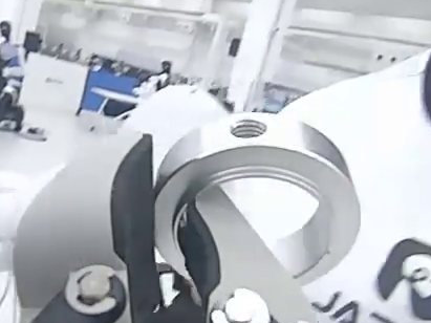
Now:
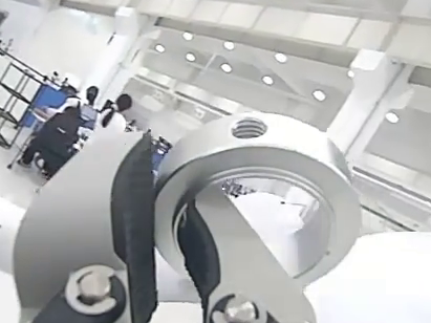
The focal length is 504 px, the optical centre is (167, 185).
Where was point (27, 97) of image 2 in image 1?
out of view
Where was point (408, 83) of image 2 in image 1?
out of view
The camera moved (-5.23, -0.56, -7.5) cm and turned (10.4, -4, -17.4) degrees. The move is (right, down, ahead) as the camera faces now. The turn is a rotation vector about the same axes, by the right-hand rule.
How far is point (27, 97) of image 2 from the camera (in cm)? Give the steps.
Same point in image 1: out of view, so can't triangulate
Depth by eye ≈ 616.6 cm
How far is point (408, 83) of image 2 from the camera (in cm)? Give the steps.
Same point in image 1: out of view, so can't triangulate
Depth by eye ≈ 639.1 cm
